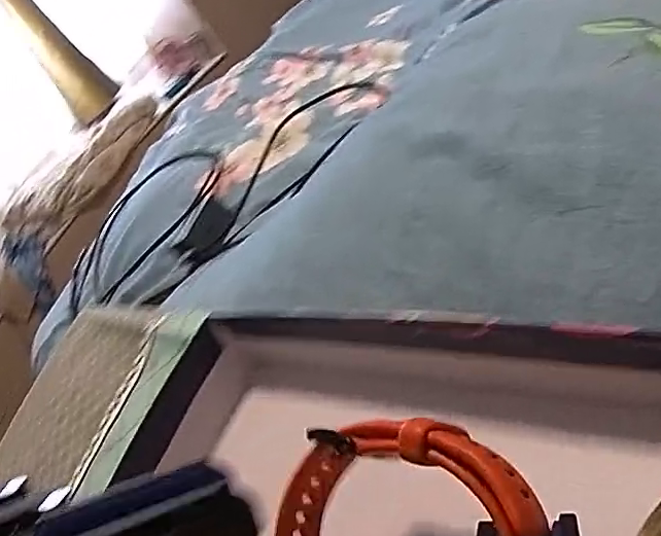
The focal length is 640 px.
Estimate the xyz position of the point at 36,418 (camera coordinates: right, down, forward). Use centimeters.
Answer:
(-20.9, 8.9, 39.6)

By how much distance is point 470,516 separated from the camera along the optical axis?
0.15 meters

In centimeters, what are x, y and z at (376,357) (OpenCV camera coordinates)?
(1.4, 2.8, 19.5)

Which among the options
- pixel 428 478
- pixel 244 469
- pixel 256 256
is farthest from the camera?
pixel 256 256

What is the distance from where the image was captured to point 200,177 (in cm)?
78.6

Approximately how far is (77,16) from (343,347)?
2.58 metres

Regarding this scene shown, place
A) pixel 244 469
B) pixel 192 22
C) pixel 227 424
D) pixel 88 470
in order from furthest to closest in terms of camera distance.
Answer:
1. pixel 192 22
2. pixel 88 470
3. pixel 227 424
4. pixel 244 469

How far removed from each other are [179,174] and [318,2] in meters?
0.51

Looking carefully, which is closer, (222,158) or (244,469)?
(244,469)

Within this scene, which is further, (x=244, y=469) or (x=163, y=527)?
(x=244, y=469)

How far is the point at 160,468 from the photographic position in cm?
22.6

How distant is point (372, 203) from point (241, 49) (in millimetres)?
2203

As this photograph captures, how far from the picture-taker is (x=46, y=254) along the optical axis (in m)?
2.00

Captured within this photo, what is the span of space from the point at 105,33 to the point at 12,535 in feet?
8.63

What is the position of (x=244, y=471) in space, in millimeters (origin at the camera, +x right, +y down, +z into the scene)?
(-33, 71, 220)

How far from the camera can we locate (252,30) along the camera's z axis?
2445mm

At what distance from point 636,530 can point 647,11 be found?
37.3 cm

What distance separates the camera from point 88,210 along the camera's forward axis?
2.06 m

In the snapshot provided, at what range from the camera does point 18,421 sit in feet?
1.38

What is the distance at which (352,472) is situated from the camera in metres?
0.19

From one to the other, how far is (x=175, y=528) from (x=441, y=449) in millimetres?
60

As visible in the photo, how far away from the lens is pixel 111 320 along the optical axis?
403 mm

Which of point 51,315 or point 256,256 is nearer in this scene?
point 256,256
